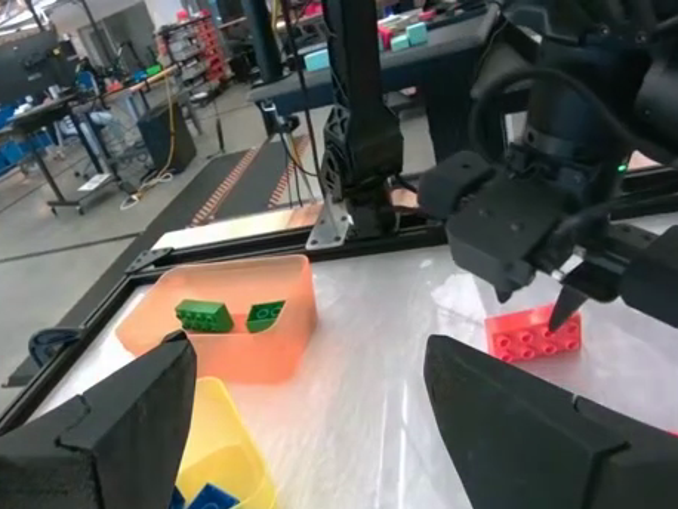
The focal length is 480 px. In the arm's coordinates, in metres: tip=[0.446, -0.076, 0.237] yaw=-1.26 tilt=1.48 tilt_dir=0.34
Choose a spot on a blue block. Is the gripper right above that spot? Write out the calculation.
Blue block: pixel (210, 502)
Spot straight below the gripper: below the image
Gap right in the image ≈ -0.105 m
Gap up in the image ≈ 0.134 m
Image right, in the arm's axes = (cos(yaw), sin(yaw)) = (cos(-1.26), sin(-1.26)) = (0.306, -0.952)
Image up, in the arm's axes = (-sin(yaw), cos(yaw)) = (0.952, 0.306)
Move = gap right × image right + gap up × image up = -0.105 × (0.306, -0.952) + 0.134 × (0.952, 0.306) = (0.095, 0.141) m
Target = tip + move = (0.446, -0.076) + (0.095, 0.141) = (0.541, 0.065) m
Distance to move = √(0.095² + 0.141²) = 0.170 m
Lined up (within 0.02 m)? 0.170 ≥ 0.02, so no
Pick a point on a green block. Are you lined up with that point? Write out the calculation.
Green block: pixel (203, 317)
Spot straight below the gripper: below the image
Gap right in the image ≈ -0.133 m
Gap up in the image ≈ 0.354 m
Image right, in the arm's axes = (cos(yaw), sin(yaw)) = (cos(-1.26), sin(-1.26)) = (0.306, -0.952)
Image up, in the arm's axes = (-sin(yaw), cos(yaw)) = (0.952, 0.306)
Move = gap right × image right + gap up × image up = -0.133 × (0.306, -0.952) + 0.354 × (0.952, 0.306) = (0.296, 0.235) m
Target = tip + move = (0.446, -0.076) + (0.296, 0.235) = (0.742, 0.159) m
Distance to move = √(0.296² + 0.235²) = 0.378 m
Lined up (within 0.02 m)? 0.378 ≥ 0.02, so no
